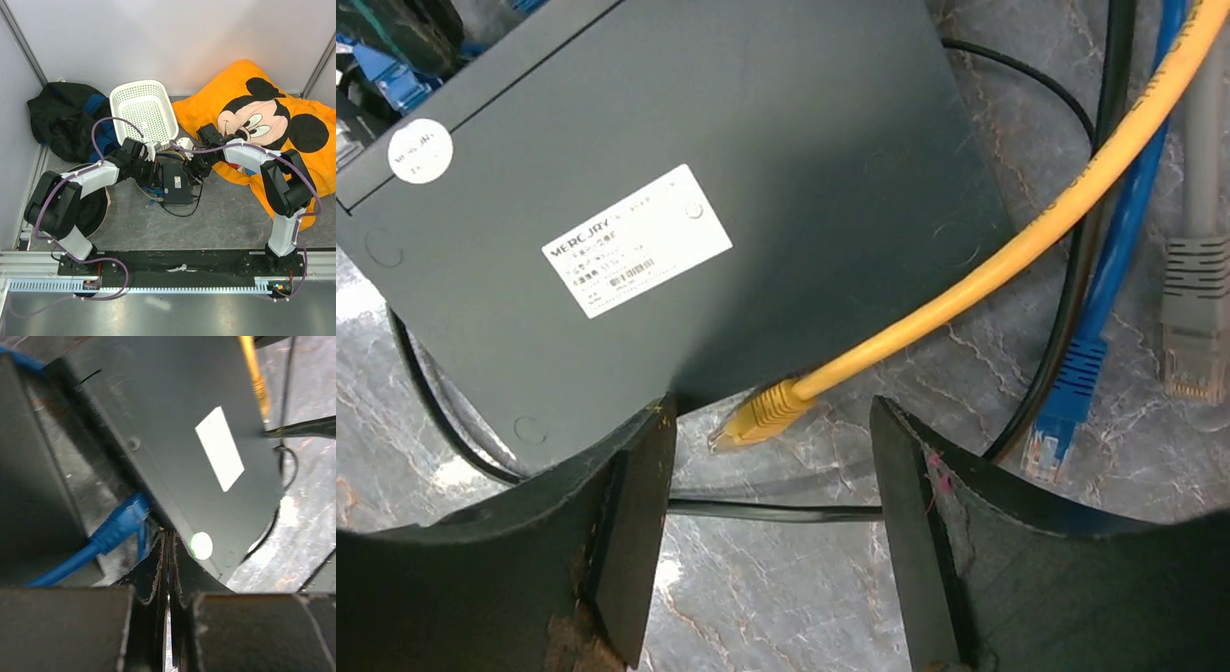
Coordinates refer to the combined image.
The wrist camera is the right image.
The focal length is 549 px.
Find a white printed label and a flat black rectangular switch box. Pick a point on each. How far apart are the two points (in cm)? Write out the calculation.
White printed label: pixel (636, 239), depth ≈ 13.2 cm
Flat black rectangular switch box: pixel (713, 127), depth ≈ 11.9 cm
Gap across the image ≈ 3.0 cm
Depth gap = 13.2 - 11.9 = 1.3 cm
Total distance = sqrt(gap across the image^2 + depth gap^2) = sqrt(3.0^2 + 1.3^2) = 3.3 cm
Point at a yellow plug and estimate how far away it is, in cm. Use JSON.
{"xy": [762, 412], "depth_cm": 15.0}
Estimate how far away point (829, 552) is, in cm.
18.5
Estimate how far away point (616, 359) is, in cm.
14.6
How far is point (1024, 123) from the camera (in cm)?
13.6
